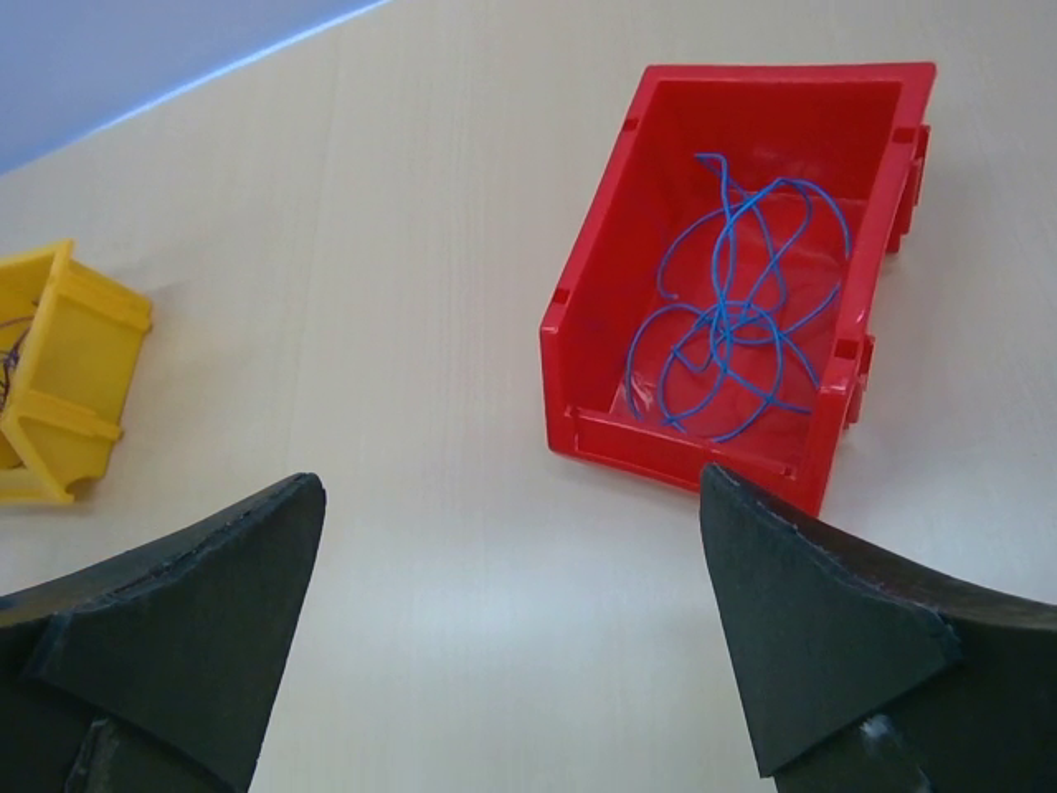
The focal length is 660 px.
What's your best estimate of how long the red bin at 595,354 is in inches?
Probably 7.1 inches.
